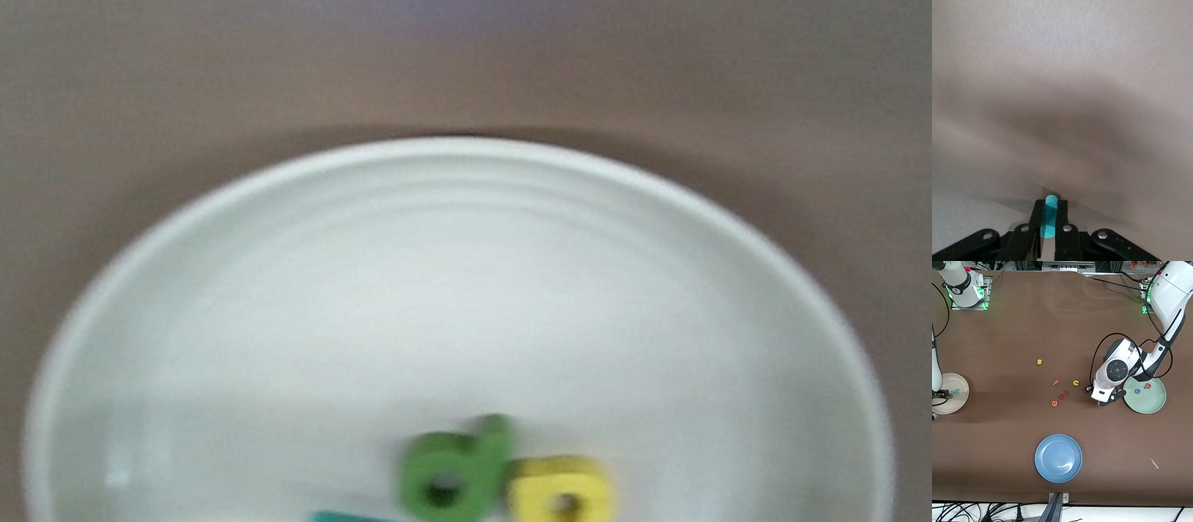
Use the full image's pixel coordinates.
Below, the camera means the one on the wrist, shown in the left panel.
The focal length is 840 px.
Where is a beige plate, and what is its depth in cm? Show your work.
Location: (217, 365)
Opposite edges: (22, 469), (894, 469)
Size in pixels = 894 - 22 = 872 px
Physical size: about 19.4 cm
Distance = focal length * physical size / size in pixels = 840 * 19.4 / 872 = 18.7 cm
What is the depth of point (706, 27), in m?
0.164
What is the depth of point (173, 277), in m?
0.170
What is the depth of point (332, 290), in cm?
18.5
